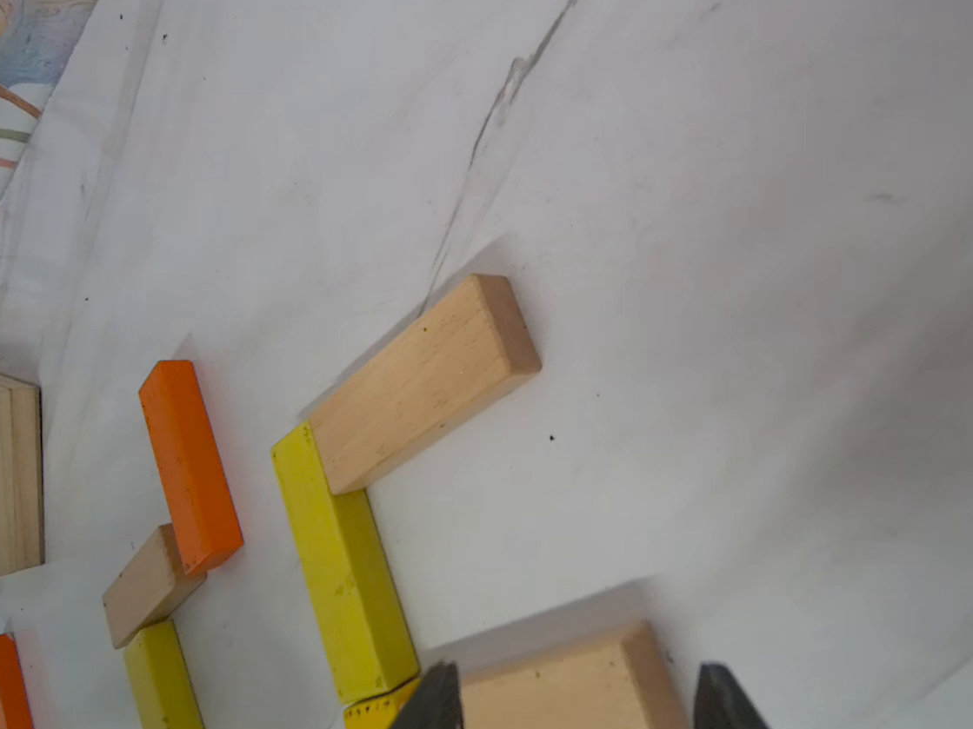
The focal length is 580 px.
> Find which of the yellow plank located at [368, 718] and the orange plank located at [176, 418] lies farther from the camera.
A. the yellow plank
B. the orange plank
B
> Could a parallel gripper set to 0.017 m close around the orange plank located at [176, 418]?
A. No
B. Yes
A
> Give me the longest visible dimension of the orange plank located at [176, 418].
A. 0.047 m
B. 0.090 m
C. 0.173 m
B
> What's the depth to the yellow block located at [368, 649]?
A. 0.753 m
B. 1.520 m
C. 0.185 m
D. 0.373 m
C
